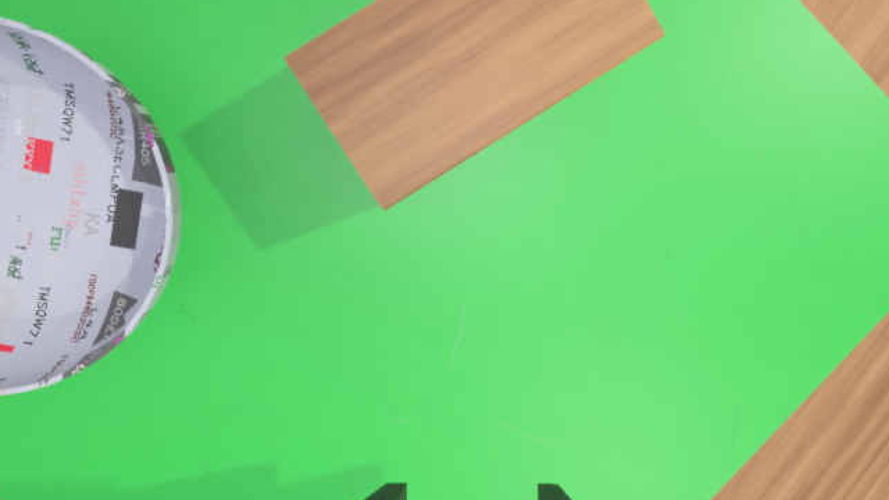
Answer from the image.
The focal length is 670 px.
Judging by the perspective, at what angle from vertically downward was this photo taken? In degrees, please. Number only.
7

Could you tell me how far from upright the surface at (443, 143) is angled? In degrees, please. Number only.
90

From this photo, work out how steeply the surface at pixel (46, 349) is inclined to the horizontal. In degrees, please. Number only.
47

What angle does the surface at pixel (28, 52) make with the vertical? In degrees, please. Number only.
40

